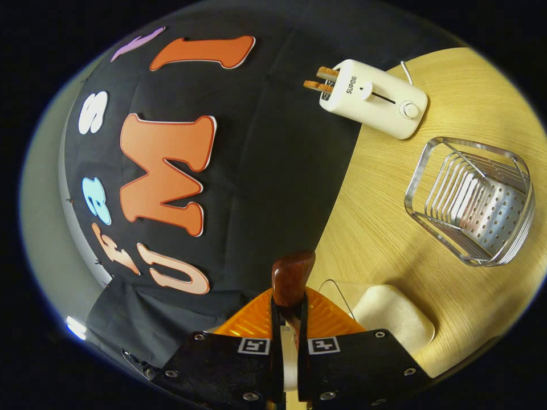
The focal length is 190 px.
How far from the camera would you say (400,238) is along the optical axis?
0.23 meters

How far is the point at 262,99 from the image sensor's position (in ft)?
1.25

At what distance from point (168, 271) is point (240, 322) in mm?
739

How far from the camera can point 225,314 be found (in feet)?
2.65

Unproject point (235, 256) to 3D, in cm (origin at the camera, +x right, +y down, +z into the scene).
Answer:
(-13.1, 19.4, 58.0)

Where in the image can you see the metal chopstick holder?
(470, 202)

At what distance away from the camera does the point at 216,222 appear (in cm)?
52.1

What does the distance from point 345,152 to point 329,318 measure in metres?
0.47

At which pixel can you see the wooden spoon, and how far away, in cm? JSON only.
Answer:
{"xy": [292, 273], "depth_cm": 9.8}

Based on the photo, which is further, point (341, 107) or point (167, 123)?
point (167, 123)

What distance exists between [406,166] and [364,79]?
6.99 inches

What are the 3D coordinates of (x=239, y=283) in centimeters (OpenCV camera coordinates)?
(-13.8, 34.5, 64.0)

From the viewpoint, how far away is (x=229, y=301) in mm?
725

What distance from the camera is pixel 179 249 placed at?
56.8 centimetres

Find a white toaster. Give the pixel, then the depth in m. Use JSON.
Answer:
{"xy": [371, 99], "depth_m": 0.201}

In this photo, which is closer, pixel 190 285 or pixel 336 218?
pixel 336 218

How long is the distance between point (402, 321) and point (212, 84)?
63.0 cm

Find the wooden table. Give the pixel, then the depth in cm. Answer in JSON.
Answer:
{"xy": [376, 228], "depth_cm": 30.3}

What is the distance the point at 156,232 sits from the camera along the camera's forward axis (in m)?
0.54

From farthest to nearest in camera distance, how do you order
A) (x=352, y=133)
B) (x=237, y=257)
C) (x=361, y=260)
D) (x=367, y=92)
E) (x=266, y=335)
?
1. (x=237, y=257)
2. (x=352, y=133)
3. (x=361, y=260)
4. (x=367, y=92)
5. (x=266, y=335)

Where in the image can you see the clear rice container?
(394,319)

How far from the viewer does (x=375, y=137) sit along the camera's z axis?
35.9cm
